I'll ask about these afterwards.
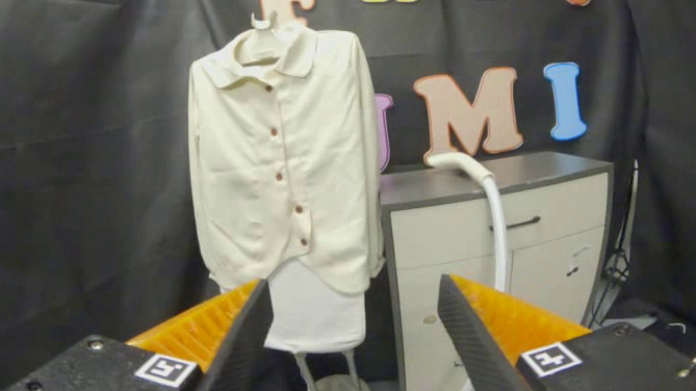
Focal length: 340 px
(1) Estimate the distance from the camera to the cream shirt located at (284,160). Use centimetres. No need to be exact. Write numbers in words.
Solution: sixty-seven centimetres
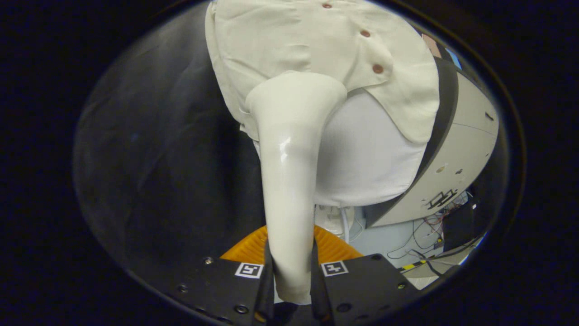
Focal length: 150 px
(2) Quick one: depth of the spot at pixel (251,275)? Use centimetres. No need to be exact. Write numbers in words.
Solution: six centimetres
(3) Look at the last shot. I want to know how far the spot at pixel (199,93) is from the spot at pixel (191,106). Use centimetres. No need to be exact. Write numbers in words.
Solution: four centimetres
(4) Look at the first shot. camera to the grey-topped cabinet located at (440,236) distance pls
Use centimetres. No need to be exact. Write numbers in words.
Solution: sixty-six centimetres
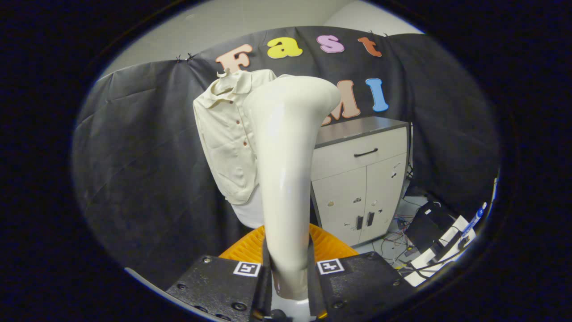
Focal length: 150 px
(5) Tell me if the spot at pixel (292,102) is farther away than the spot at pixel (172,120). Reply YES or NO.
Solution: NO
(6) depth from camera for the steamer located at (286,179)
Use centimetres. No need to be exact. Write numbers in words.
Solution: nine centimetres
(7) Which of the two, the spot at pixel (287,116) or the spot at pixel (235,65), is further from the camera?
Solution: the spot at pixel (235,65)
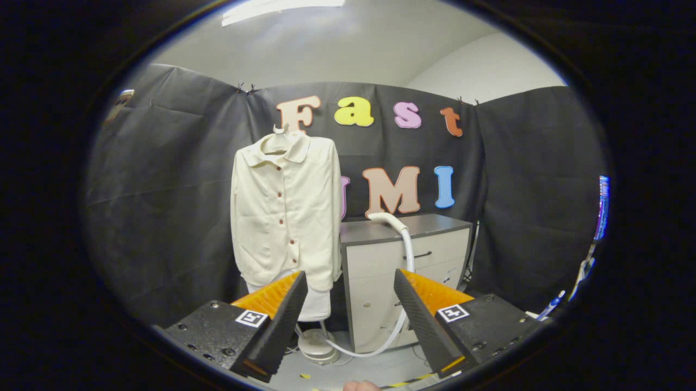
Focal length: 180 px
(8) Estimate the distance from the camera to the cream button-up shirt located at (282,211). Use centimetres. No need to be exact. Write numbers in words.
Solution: fifty-six centimetres
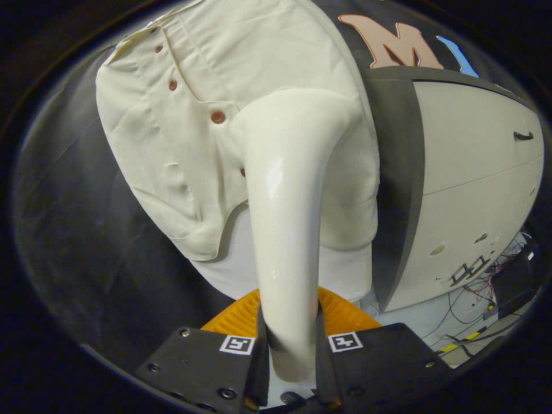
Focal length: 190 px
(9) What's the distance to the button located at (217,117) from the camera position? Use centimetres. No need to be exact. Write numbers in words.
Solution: seventeen centimetres
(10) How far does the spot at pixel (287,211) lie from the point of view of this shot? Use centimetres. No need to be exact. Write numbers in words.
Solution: nine centimetres
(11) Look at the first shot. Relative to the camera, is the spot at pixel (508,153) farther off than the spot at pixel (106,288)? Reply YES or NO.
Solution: YES
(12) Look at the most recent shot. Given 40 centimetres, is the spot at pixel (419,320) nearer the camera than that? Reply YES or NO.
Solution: NO
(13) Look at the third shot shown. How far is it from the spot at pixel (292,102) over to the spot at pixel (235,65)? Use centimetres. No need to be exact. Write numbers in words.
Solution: eighty-eight centimetres
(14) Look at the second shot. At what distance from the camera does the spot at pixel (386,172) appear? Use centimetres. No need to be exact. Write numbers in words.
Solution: twenty-one centimetres
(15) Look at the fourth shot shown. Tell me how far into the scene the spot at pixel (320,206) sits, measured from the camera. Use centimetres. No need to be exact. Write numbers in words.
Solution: fifty-seven centimetres
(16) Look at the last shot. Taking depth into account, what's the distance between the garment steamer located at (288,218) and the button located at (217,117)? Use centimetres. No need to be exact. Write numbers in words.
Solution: sixteen centimetres
